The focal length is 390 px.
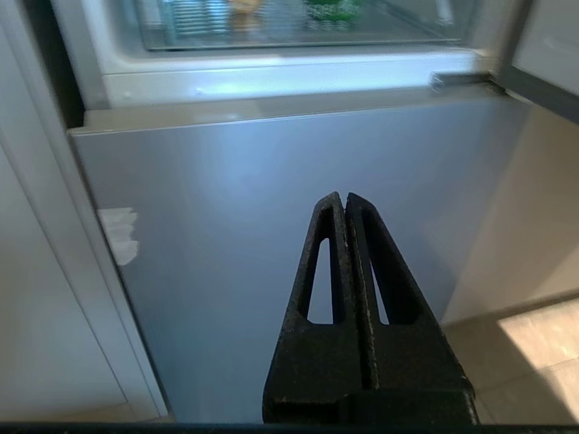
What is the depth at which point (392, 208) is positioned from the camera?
0.58 m

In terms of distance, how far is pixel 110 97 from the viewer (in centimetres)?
45.3

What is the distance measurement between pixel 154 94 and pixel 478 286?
822 millimetres

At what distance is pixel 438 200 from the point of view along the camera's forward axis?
1.941 ft

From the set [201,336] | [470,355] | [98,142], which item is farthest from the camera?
[470,355]

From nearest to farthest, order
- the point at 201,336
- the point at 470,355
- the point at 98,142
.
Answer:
the point at 98,142 → the point at 201,336 → the point at 470,355

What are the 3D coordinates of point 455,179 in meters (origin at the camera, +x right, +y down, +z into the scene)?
(0.250, -0.057, 0.574)

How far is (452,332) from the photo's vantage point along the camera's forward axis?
1.08 metres

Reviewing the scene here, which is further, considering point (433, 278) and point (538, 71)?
point (433, 278)

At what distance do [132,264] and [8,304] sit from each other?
0.26 meters

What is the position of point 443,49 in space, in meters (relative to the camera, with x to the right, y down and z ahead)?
(0.210, -0.229, 0.518)

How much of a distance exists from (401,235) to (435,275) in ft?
0.52

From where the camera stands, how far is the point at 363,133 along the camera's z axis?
481 millimetres

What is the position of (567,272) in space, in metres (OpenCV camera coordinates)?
(0.745, 0.148, 0.999)

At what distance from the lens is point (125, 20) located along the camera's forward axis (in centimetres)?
42.2

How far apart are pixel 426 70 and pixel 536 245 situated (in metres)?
0.58

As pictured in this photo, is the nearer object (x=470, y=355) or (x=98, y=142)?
(x=98, y=142)

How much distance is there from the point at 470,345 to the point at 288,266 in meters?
0.73

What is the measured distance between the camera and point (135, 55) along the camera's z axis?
43.8 centimetres

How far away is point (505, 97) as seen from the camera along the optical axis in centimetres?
50.6

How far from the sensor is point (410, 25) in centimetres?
54.8

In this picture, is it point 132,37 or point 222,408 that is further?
point 222,408

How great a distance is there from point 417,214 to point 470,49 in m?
0.25
